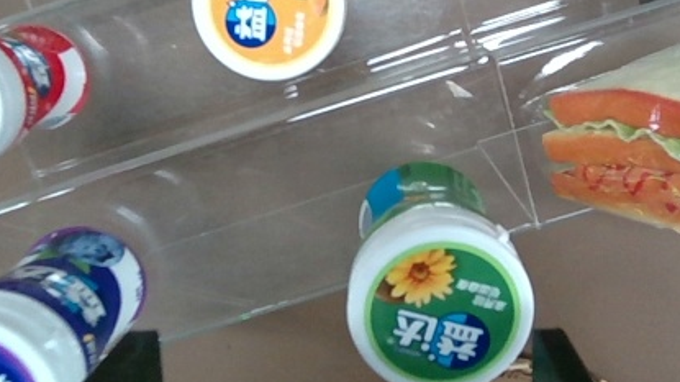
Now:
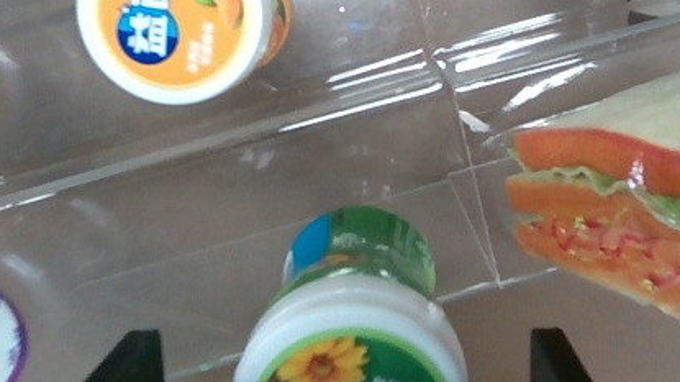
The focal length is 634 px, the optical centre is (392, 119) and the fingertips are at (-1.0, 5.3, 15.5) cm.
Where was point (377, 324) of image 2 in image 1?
[459, 239]
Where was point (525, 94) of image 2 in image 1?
[553, 65]
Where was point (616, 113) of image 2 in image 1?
[635, 76]
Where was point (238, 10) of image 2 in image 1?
[324, 1]
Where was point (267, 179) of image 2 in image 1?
[342, 143]
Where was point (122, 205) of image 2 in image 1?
[222, 168]
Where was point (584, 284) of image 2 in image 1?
[610, 219]
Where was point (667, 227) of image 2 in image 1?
out of view
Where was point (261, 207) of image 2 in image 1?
[336, 167]
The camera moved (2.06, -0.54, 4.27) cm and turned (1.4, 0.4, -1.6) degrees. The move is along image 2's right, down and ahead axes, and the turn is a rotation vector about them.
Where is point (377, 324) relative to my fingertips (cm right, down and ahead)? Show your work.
Same point in image 1: (459, 239)
Lens distortion: small
Corrected for the turn = (459, 239) rotated by (-1.4, -0.4, 1.6) degrees = (451, 257)
Parallax in x = 451 - 377 = 74 px
Pixels from centre = 451 - 392 = 59 px
Depth = (focal length × move right - pixels from centre × move ahead) / parallax = (634 × 2.06 - 59 × 4.27) / 74 = (1306.04 - 251.93) / 74 = 1054.11 / 74 = 14.2 cm
Right of the camera = (x - centre x) × depth / focal length = (377 - 392) × 14.2 / 634 = -0.3 cm
Down from the camera = (y - centre y) × depth / focal length = (324 - 119) × 14.2 / 634 = 4.6 cm
From the fingertips = (right, down, depth) - fingertips = (-0.3, 4.6, 14.2) - (-1.0, 5.3, 15.5) = (0.7, -0.7, -1.3) cm
Would the fingertips close on that exact spot? yes
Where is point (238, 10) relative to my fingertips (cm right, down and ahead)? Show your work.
Same point in image 1: (324, 1)
Lens distortion: small
Corrected for the turn = (324, 1) rotated by (-1.4, -0.4, 1.6) degrees = (323, 15)
Parallax in x = 323 - 238 = 85 px
Pixels from centre = 323 - 392 = -69 px
Depth = (focal length × move right - pixels from centre × move ahead) / parallax = (634 × 2.06 - (-69) × 4.27) / 85 = (1306.04 - (-294.63)) / 85 = 1600.67 / 85 = 18.8 cm
Right of the camera = (x - centre x) × depth / focal length = (238 - 392) × 18.8 / 634 = -4.6 cm
Down from the camera = (y - centre y) × depth / focal length = (10 - 119) × 18.8 / 634 = -3.2 cm
From the fingertips = (right, down, depth) - fingertips = (-4.6, -3.2, 18.8) - (-1.0, 5.3, 15.5) = (-3.6, -8.5, 3.3) cm
Would the fingertips close on that exact spot? no
